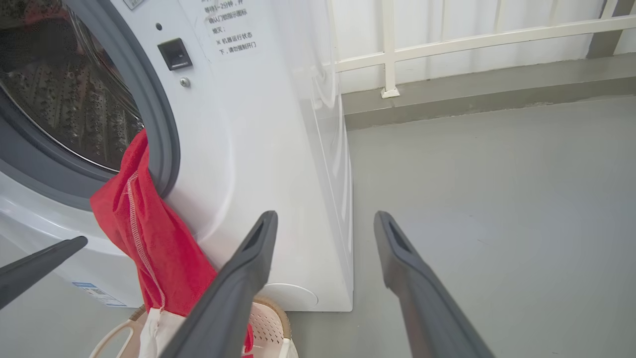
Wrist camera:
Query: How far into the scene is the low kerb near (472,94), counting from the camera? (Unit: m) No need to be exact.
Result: 0.85 m
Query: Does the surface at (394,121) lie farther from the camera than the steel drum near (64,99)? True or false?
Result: True
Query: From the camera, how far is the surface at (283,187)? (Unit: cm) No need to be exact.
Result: 25 cm
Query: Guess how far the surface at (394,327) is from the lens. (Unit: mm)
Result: 403 mm
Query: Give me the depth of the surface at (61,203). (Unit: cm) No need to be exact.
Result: 33 cm
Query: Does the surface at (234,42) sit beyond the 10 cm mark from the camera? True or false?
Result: True
